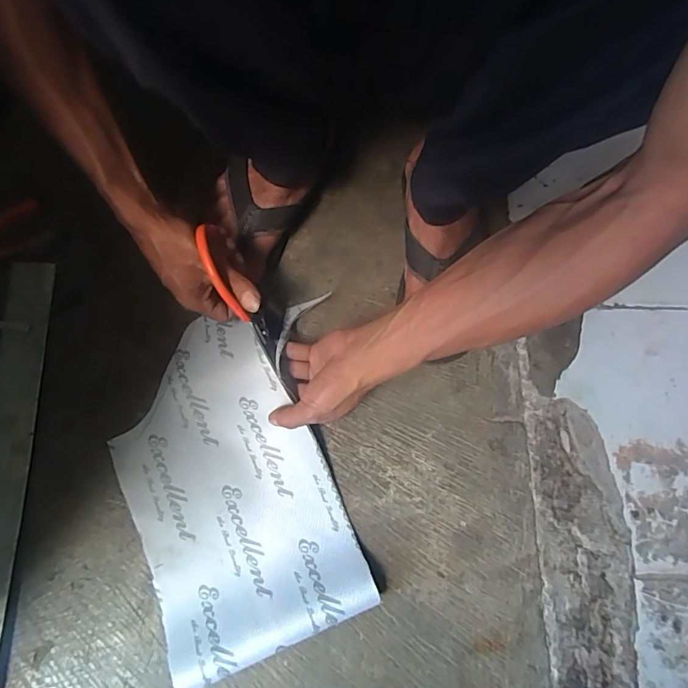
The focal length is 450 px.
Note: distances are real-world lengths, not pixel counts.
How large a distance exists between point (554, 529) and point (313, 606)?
0.883ft

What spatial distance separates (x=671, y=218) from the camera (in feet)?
0.903

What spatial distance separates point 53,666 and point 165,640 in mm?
109

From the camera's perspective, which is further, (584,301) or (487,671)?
(487,671)

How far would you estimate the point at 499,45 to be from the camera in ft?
1.069

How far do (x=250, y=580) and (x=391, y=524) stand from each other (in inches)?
6.17

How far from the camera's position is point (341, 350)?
43.4 cm

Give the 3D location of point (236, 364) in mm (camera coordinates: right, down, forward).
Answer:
(-118, 22, 478)

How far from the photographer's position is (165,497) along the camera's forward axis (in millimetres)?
460

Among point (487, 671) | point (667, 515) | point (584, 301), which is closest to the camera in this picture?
point (584, 301)

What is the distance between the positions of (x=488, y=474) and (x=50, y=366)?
49.9cm

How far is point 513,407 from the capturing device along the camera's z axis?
53.8cm

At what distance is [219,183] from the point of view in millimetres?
528

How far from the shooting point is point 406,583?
471mm

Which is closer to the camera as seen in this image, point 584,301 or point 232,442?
point 584,301

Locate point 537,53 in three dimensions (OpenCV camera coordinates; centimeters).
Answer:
(12.4, -18.9, 31.2)

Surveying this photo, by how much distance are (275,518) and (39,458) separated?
0.842 feet

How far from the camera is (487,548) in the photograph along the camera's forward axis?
19.33 inches

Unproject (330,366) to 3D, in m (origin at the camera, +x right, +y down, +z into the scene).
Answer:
(-0.015, 0.021, 0.431)

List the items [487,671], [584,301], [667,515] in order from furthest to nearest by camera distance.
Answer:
[667,515]
[487,671]
[584,301]

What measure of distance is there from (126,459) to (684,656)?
0.597 m

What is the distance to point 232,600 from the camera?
0.436 m
